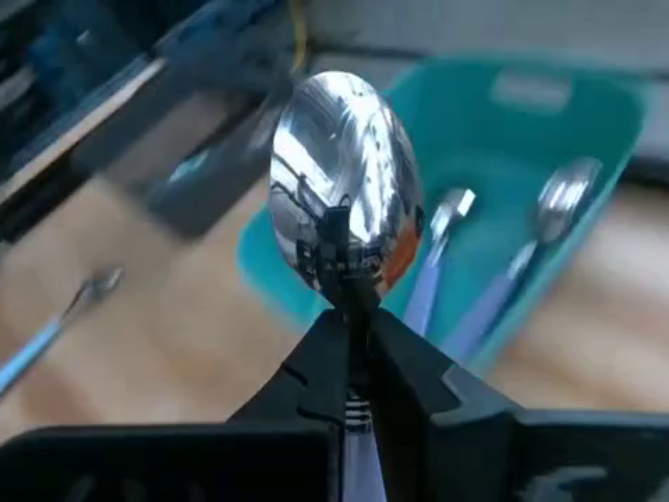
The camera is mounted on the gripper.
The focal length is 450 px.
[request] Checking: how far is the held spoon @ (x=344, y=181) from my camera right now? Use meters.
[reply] Around 0.098m
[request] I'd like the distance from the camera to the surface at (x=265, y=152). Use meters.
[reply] Around 0.416m
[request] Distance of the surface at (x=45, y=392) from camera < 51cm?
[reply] Yes
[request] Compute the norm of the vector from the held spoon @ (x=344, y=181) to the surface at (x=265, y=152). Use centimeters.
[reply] Around 33.3cm
